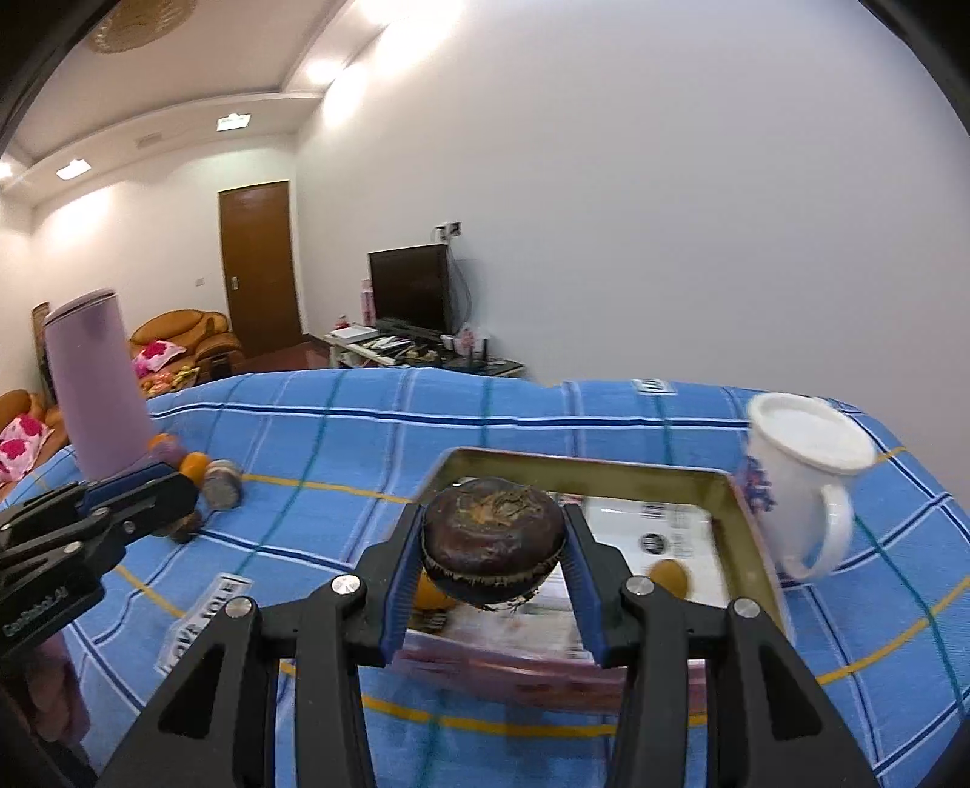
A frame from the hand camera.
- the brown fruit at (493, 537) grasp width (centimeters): 4.1
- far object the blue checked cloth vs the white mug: white mug
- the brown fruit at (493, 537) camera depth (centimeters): 9.8
